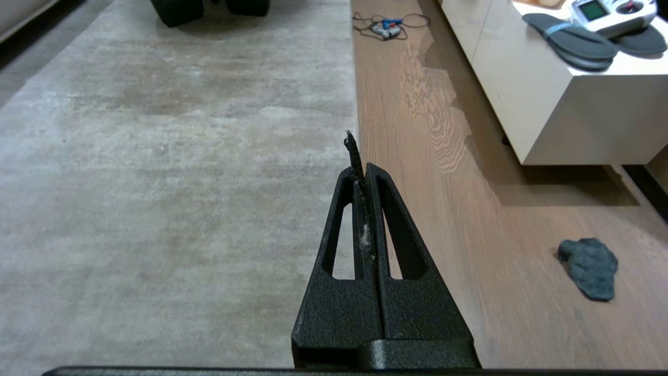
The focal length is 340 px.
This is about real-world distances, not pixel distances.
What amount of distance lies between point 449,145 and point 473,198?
0.801 feet

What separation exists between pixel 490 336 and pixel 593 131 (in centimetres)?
61.5

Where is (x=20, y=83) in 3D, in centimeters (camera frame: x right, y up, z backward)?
(-133.6, 45.7, -143.3)

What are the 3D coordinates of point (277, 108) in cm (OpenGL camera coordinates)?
(-22.3, 32.7, -133.7)

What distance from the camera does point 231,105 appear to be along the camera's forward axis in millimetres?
1349

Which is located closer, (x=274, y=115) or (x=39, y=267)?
(x=39, y=267)

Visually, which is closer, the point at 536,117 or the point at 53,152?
the point at 536,117

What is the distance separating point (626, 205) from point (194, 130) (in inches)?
57.72

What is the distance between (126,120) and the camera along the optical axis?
1.285 meters

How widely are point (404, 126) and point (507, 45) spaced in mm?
416

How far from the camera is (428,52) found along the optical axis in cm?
164.2

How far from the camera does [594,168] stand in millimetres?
1144

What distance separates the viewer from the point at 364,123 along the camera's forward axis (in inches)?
50.86

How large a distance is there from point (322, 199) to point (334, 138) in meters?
0.282

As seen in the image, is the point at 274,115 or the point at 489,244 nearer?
the point at 489,244

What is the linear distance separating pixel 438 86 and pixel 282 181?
82.2 cm

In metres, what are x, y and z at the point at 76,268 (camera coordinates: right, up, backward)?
(-0.688, -0.206, -0.896)

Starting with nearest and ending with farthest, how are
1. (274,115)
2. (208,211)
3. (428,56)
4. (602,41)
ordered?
(602,41), (208,211), (274,115), (428,56)

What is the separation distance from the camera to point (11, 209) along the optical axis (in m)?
1.014

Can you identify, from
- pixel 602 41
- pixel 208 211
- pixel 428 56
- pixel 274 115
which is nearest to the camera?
pixel 602 41

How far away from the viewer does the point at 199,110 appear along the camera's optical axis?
1.322 metres

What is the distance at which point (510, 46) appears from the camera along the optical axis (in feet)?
3.384

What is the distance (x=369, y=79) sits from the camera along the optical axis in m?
1.483
